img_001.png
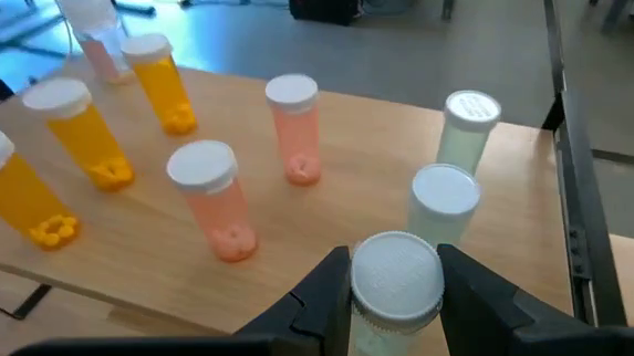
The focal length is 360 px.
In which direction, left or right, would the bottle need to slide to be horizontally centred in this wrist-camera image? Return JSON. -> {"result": "right"}
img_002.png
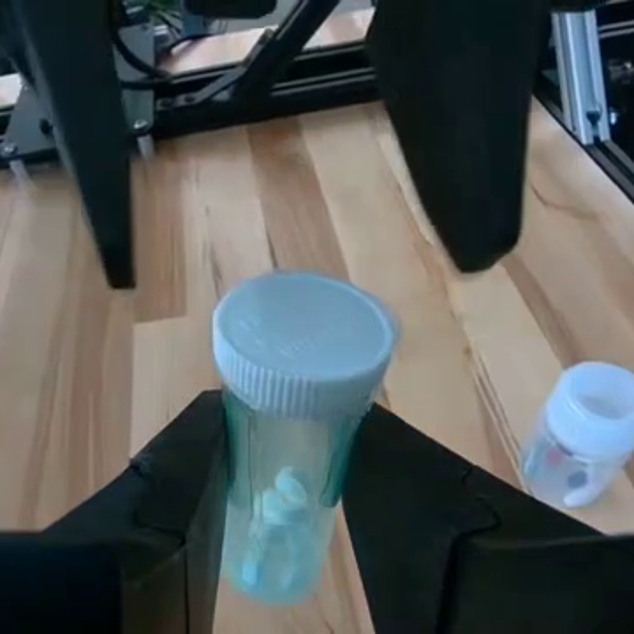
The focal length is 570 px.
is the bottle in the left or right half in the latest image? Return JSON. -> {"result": "right"}
